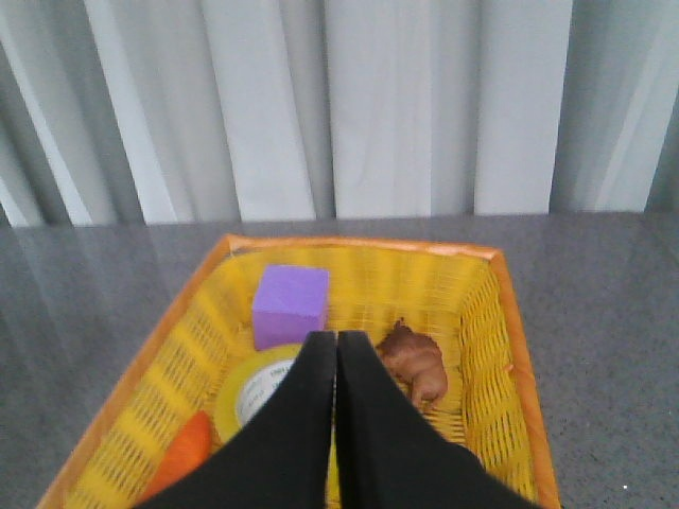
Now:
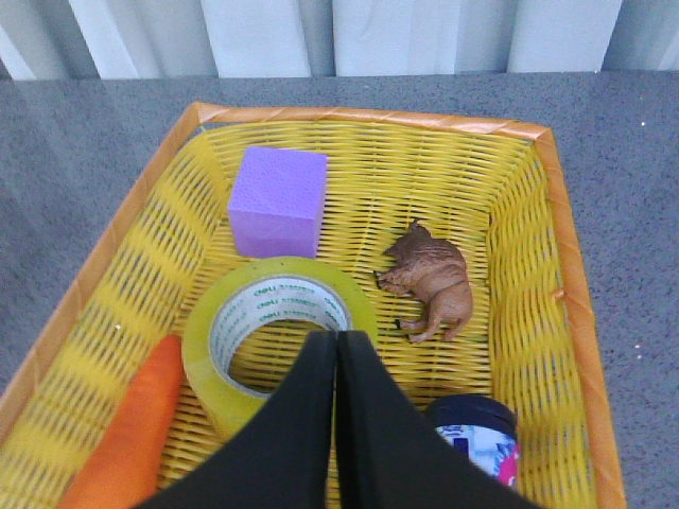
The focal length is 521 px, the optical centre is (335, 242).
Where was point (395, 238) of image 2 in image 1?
[384, 334]
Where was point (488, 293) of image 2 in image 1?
[461, 376]
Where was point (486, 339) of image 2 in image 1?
[460, 412]
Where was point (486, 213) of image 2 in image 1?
[458, 316]
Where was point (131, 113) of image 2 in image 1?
[170, 248]
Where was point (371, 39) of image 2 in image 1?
[363, 190]
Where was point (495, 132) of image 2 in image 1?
[459, 254]
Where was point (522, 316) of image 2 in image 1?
[486, 389]
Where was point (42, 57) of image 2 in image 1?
[101, 208]
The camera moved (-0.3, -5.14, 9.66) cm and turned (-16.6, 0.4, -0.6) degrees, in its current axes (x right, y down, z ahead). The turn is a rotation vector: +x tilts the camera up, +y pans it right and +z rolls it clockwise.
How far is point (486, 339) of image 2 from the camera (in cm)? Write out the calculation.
Same point in image 1: (460, 412)
Lens distortion: small
Without the rotation = (460, 412) rotated by (16.6, -0.4, 0.6) degrees = (449, 256)
Shift in y = 256 - 339 = -83 px
Pixels from centre = 256 - 242 = 14 px
Depth = (focal length · move down - pixels from centre · move ahead) / shift = (521 · (-5.14) - 14 · 9.66) / (-83) = (-2677.94 - 135.24) / (-83) = -2813.18 / (-83) = 33.9 cm
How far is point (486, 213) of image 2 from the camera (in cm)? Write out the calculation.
Same point in image 1: (458, 316)
Lens distortion: small
Without the rotation = (458, 316) rotated by (16.6, -0.4, 0.6) degrees = (454, 165)
Shift in y = 165 - 213 = -48 px
Pixels from centre = 165 - 242 = -77 px
Depth = (focal length · move down - pixels from centre · move ahead) / shift = (521 · (-5.14) - (-77) · 9.66) / (-48) = (-2677.94 - (-743.82)) / (-48) = -1934.12 / (-48) = 40.3 cm
